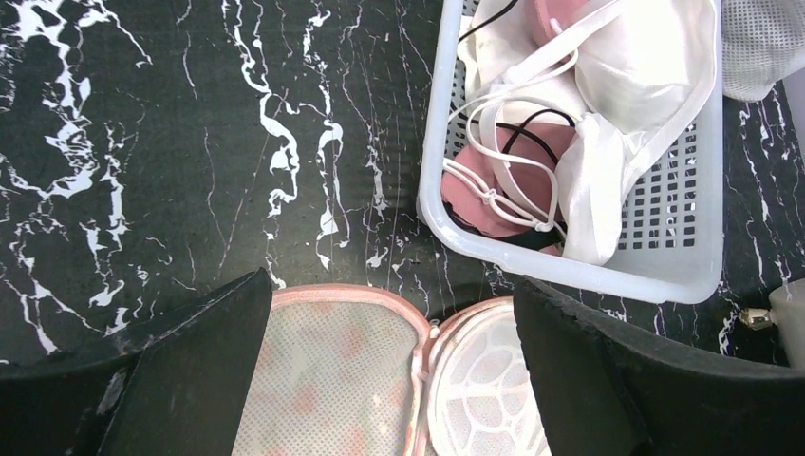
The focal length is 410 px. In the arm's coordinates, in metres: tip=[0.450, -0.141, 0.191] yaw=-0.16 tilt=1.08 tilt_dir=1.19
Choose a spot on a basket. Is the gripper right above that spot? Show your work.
Basket: pixel (664, 266)
Where the gripper would land: (322, 290)
Gap right in the picture ≈ 0.285 m
Gap up in the picture ≈ 0.021 m
Picture right, in the arm's axes = (cos(yaw), sin(yaw)) = (cos(-0.16), sin(-0.16)) = (0.987, -0.159)
Picture up, in the arm's axes = (-sin(yaw), cos(yaw)) = (0.159, 0.987)
Move = gap right × picture right + gap up × picture up = 0.285 × (0.987, -0.159) + 0.021 × (0.159, 0.987) = (0.285, -0.025) m
Goal = tip + move = (0.450, -0.141) + (0.285, -0.025) = (0.735, -0.166) m
Distance to move = √(0.285² + (-0.025)²) = 0.286 m
Lined up (within 0.02 m)? 0.286 ≥ 0.02, so no
